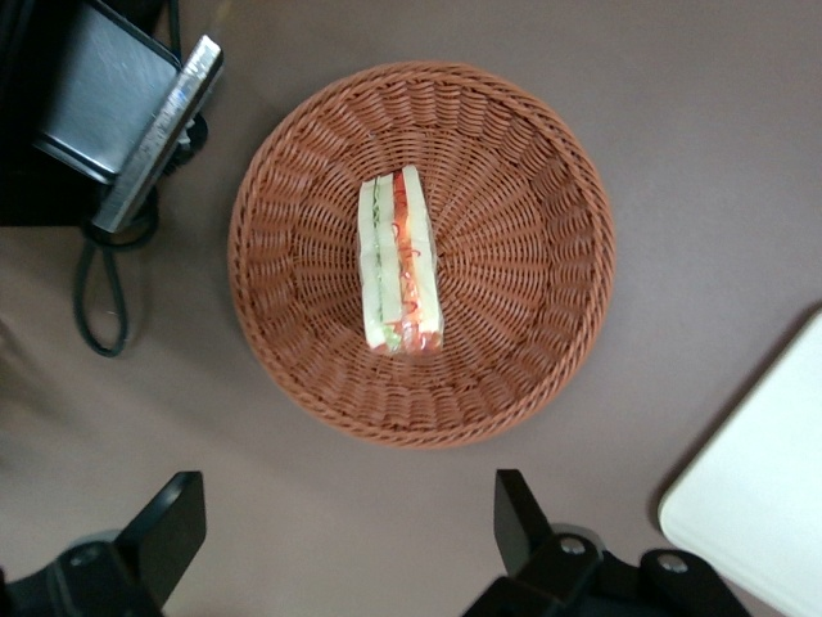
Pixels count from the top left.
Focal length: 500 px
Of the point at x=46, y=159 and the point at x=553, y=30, the point at x=46, y=159 is higher.
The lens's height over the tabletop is 43.3 cm.
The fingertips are 28.3 cm off the tabletop.
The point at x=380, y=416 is 4.2 cm above the tabletop.
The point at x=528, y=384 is 4.5 cm above the tabletop.
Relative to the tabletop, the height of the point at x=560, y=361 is 5.8 cm.
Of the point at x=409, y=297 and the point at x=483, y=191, the point at x=409, y=297 is higher.
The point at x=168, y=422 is 0.0 cm above the tabletop.
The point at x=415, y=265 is 9.9 cm above the tabletop.
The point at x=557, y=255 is 1.7 cm above the tabletop.
